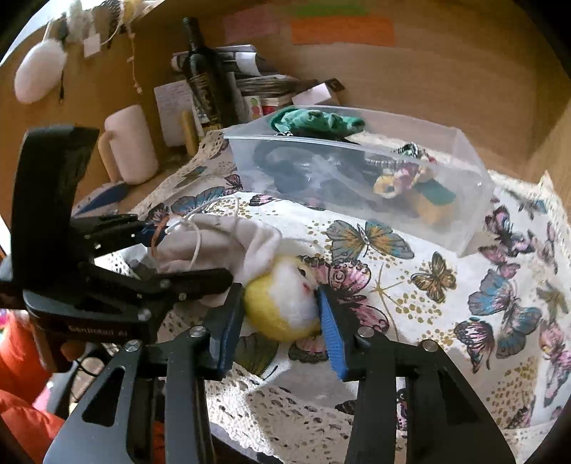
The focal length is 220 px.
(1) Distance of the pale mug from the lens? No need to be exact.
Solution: around 12in
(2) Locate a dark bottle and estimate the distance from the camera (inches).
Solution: x=207, y=79, 11in
